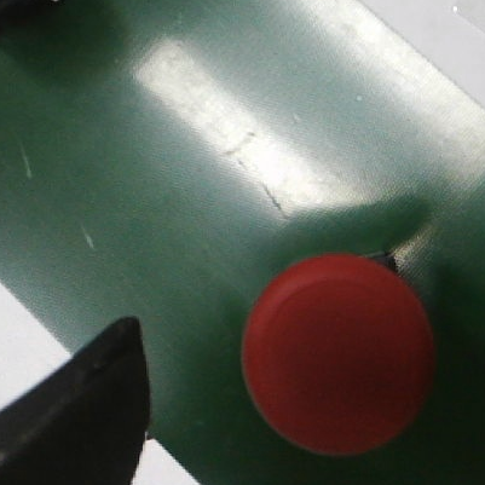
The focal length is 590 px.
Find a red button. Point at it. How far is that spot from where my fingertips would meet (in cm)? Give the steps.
Where the fingertips would meet: pixel (328, 358), depth ≈ 11.7 cm
Red button: pixel (339, 351), depth ≈ 11.5 cm
Forward = object depth − fingertip depth = 11.5 − 11.7 = -0.2 cm
Right of the fingertips ≈ 0.2 cm
Down from the fingertips ≈ -0.2 cm
Straight-line distance = √(forward² + right² + down²) = √((-0.2)² + 0.2² + (-0.2)²) = 0.3 cm
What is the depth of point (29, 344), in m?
0.264
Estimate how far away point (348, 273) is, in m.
0.118
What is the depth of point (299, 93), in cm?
18.4
